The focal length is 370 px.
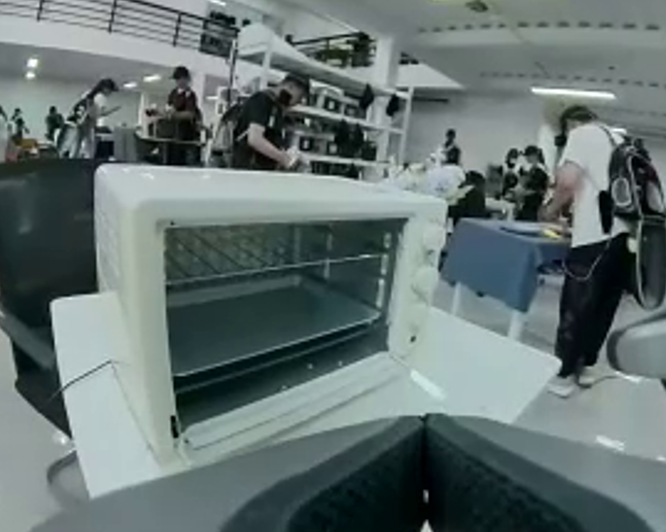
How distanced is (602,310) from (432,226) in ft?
5.32

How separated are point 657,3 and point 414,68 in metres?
3.01

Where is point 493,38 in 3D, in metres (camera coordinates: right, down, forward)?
(1.736, -2.633, 3.544)

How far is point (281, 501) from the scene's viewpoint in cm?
7.1

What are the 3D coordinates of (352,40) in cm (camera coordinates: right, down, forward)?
(15.2, -289.9, 437.3)

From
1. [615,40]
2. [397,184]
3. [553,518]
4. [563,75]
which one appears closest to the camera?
[553,518]

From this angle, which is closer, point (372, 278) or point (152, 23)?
point (372, 278)

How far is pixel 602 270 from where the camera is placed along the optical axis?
1.43 meters

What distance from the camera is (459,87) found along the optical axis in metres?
4.29

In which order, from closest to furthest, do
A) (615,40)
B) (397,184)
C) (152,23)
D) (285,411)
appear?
1. (285,411)
2. (397,184)
3. (615,40)
4. (152,23)

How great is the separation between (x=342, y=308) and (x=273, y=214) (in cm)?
24.9

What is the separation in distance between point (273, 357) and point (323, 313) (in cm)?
11.6

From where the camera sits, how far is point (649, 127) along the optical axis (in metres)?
3.68

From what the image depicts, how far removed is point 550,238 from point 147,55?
6.40 meters

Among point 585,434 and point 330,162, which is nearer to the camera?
point 585,434

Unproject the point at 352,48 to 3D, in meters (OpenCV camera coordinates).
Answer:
(0.159, -2.809, 4.410)

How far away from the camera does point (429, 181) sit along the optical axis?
25.72 inches

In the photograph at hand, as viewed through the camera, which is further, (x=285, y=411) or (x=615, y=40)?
(x=615, y=40)

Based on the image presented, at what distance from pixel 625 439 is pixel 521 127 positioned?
3960mm

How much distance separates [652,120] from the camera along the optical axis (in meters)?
3.62

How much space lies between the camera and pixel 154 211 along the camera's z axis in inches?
11.78

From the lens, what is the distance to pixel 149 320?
326 mm

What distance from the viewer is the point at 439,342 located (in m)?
0.67
